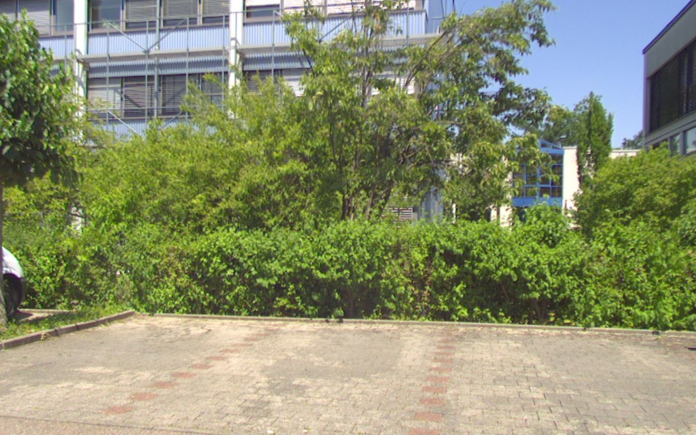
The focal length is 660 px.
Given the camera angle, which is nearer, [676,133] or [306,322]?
[306,322]

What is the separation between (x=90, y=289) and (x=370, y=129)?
5.38m

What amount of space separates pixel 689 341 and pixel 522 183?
4.36m

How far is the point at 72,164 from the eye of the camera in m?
8.56

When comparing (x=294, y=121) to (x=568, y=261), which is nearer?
(x=568, y=261)

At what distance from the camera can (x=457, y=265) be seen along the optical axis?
957 cm

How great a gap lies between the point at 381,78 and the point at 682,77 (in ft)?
65.3

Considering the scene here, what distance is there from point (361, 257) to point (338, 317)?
96 cm

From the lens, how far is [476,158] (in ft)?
38.6

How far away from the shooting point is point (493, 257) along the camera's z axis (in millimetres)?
9108

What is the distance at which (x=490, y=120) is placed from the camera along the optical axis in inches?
474

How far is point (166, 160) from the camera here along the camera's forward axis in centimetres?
1168

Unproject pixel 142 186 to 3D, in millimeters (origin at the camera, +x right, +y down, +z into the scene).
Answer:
(-4263, -631, 13368)

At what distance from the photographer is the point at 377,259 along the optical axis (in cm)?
950

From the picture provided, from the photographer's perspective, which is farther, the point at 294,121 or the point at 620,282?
the point at 294,121

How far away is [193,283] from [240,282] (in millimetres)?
757

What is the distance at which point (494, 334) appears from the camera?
862 cm

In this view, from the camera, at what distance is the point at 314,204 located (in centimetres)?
1125

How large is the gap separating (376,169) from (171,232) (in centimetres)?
383

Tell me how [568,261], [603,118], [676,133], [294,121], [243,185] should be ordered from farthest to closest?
[603,118] > [676,133] > [294,121] > [243,185] > [568,261]

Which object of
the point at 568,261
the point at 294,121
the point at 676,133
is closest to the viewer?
the point at 568,261

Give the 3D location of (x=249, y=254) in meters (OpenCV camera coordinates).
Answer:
(-1.50, 0.55, 9.96)

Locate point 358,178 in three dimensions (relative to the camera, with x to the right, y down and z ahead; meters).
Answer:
(0.18, -0.72, 12.59)
